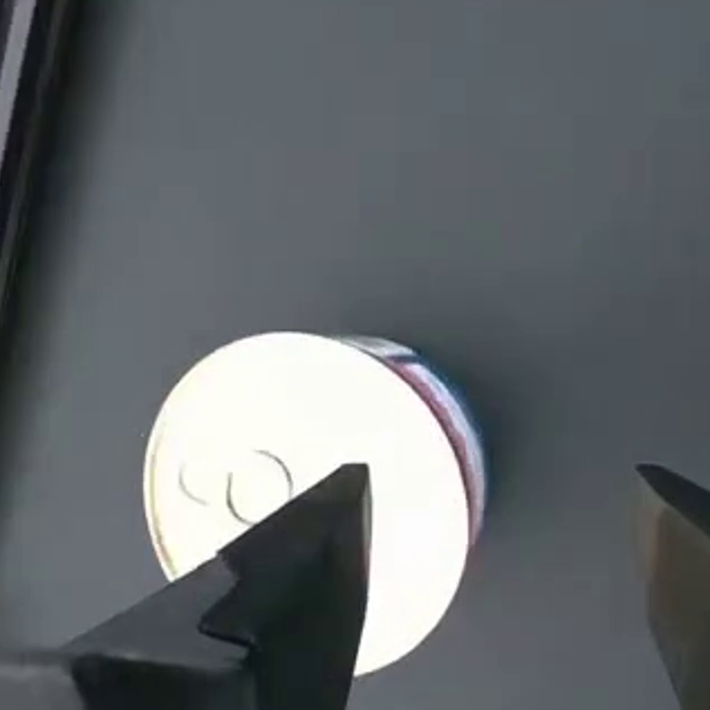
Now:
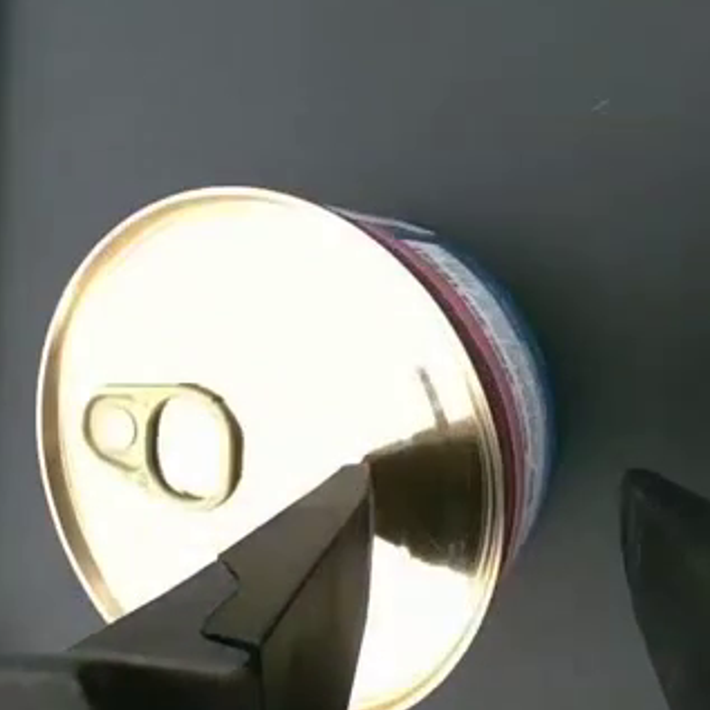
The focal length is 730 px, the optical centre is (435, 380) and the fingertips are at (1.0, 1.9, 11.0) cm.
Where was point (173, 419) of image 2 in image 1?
[245, 474]
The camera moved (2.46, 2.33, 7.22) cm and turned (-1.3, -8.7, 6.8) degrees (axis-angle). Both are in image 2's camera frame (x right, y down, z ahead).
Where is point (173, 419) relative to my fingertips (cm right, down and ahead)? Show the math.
In image 1: (245, 474)
Lens distortion: small
With the camera's turn undone = (245, 474) rotated by (1.3, 8.7, -6.8) degrees = (371, 470)
Disparity in x = 371 - 173 = 198 px
Pixels from centre = 371 - 435 = -64 px
Depth = (focal length * move right - pixels from centre * move ahead) / disparity = (730 * 2.46 - (-64) * 7.22) / 198 = (1795.8 - (-462.08)) / 198 = 2257.88 / 198 = 11.4 cm
Right of the camera = (x - centre x) * depth / focal length = (173 - 435) * 11.4 / 730 = -4.1 cm
Down from the camera = (y - centre y) * depth / focal length = (419 - 380) * 11.4 / 730 = 0.6 cm
Offset = (right, down, depth) - fingertips = (-4.1, 0.6, 11.4) - (1.0, 1.9, 11.0) = (-5.1, -1.3, 0.4) cm
If I closed now, would that point be between the fingertips? no
